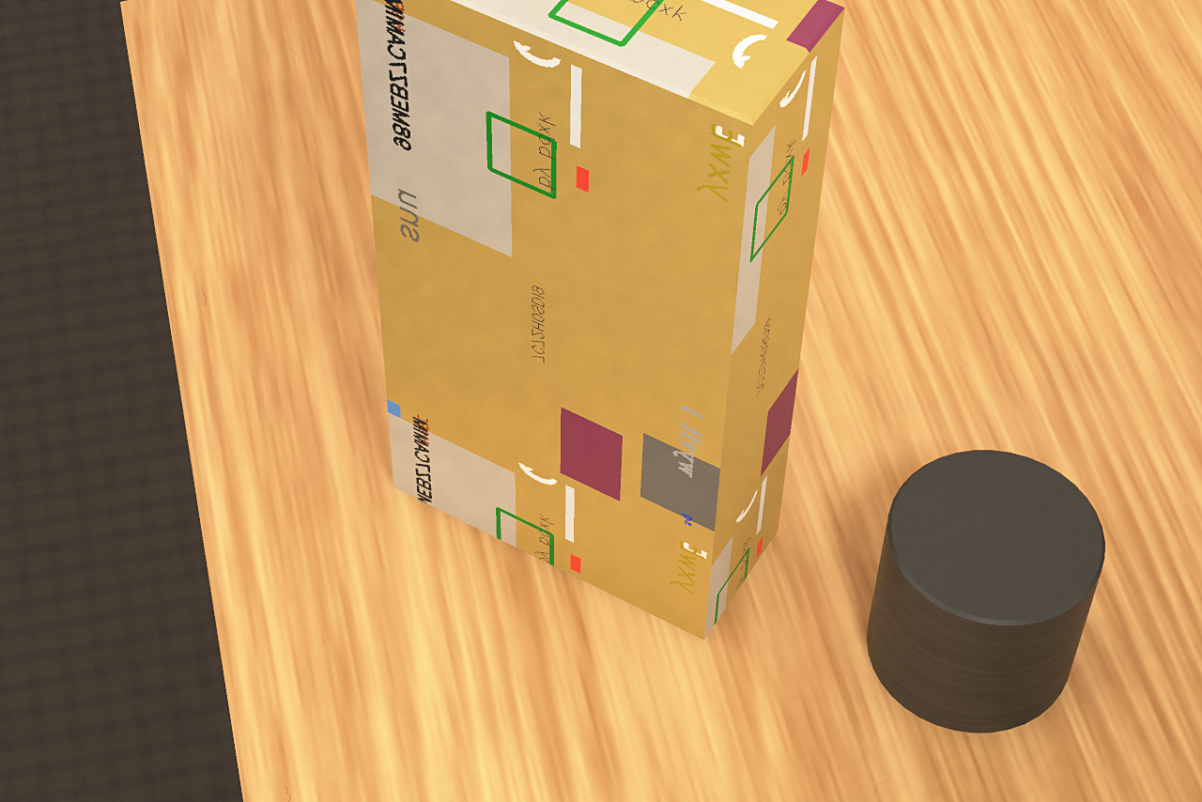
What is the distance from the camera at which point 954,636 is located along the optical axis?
0.517 meters

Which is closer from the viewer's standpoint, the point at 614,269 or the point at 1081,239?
the point at 614,269

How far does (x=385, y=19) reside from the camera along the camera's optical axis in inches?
18.24

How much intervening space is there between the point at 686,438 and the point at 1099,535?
9.5 centimetres

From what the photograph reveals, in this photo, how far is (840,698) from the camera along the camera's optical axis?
1.802ft

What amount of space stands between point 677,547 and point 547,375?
2.03 inches

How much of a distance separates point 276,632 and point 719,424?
0.127 metres

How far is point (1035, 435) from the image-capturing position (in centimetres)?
59.9

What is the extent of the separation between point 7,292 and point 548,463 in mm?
1155

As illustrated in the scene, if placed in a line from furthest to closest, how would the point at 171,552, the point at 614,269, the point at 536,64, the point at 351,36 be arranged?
the point at 171,552, the point at 351,36, the point at 614,269, the point at 536,64

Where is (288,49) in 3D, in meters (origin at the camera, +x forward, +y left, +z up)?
(0.683, 0.089, 0.100)

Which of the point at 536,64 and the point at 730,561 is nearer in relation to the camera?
the point at 536,64

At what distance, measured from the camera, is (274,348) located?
24.12 inches

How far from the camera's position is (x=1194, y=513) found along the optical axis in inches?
23.03

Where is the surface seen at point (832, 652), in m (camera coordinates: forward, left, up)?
(0.557, -0.054, -0.058)

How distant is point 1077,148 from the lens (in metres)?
0.664

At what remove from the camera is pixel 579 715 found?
1.789ft

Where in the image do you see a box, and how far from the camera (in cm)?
(599,272), 48.3 cm
